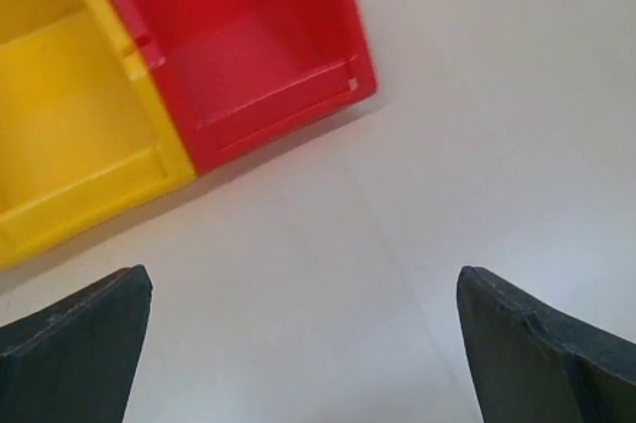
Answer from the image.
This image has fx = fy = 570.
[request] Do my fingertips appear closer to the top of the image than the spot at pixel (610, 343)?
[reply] yes
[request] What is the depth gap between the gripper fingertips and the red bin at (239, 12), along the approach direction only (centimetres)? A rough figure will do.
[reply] 28 centimetres
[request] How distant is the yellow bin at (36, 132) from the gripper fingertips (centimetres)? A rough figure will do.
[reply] 29 centimetres
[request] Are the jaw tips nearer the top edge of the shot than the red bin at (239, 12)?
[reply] no
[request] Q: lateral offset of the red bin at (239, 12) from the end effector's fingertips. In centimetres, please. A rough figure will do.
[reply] left by 5 centimetres
